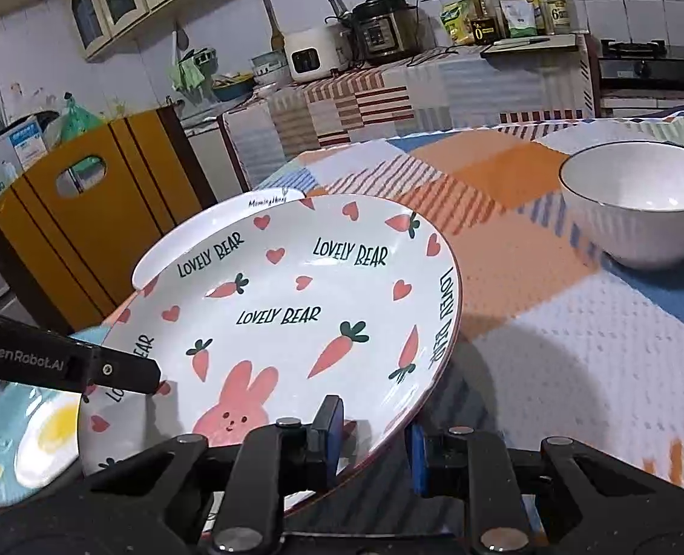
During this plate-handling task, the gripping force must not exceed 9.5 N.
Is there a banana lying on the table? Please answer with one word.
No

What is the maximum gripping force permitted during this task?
The maximum permitted gripping force is 9.5 N.

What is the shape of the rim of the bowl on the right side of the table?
Round

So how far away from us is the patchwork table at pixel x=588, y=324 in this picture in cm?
23.5 cm, roughly.

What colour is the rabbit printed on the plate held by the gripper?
Pink

